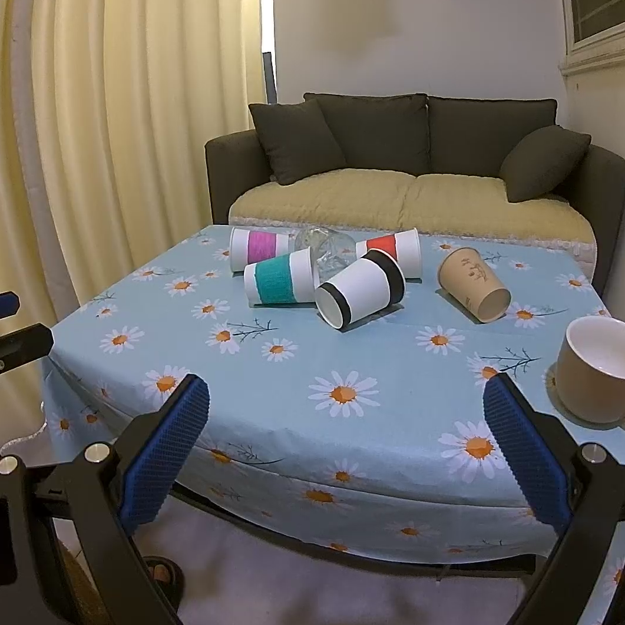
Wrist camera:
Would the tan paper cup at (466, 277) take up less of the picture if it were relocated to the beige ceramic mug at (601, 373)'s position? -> no
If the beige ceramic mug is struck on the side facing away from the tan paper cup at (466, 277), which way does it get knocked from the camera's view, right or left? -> left
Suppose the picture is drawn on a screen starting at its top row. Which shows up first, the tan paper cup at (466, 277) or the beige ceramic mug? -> the tan paper cup
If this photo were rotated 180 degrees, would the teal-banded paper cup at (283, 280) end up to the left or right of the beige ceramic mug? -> right
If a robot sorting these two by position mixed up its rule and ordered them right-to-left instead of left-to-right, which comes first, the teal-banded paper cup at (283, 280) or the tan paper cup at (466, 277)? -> the tan paper cup
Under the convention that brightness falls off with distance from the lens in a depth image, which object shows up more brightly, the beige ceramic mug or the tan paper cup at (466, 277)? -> the beige ceramic mug
